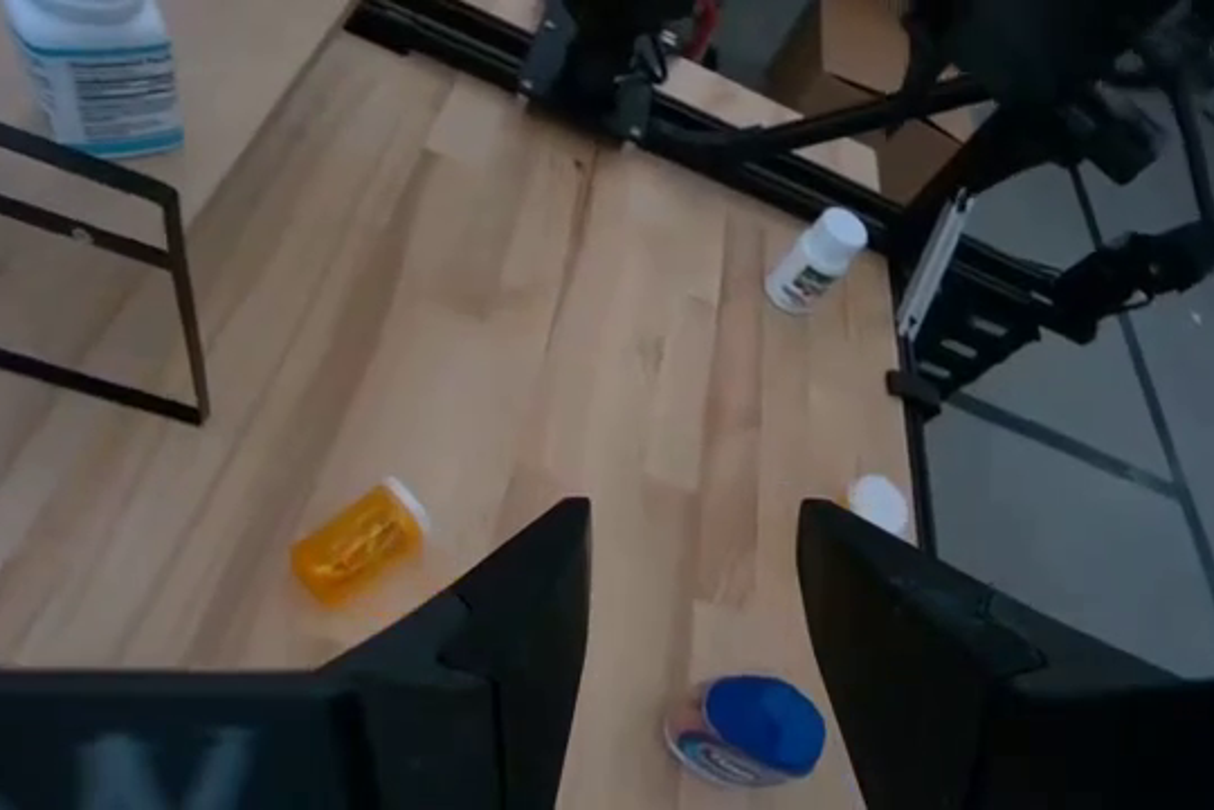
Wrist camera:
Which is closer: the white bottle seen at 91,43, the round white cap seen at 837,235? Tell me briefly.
It looks like the white bottle is nearer.
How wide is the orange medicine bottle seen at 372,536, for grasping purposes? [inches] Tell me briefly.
1.5 inches, roughly.
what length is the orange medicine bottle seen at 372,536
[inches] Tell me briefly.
Somewhere around 2.8 inches.
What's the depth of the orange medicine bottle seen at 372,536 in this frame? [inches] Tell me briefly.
Its depth is about 15.7 inches.
